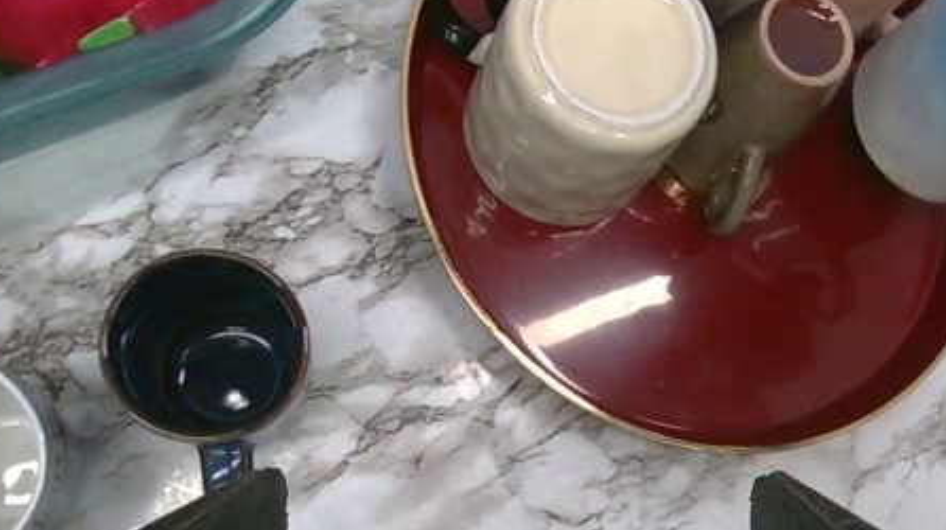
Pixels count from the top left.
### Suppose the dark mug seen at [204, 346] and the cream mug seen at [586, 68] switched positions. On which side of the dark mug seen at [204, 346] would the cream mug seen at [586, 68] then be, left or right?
Left

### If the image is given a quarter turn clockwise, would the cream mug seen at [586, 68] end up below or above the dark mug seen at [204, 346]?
Below

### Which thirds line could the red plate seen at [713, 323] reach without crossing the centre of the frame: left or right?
Right

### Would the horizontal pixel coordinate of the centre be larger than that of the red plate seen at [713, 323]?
No

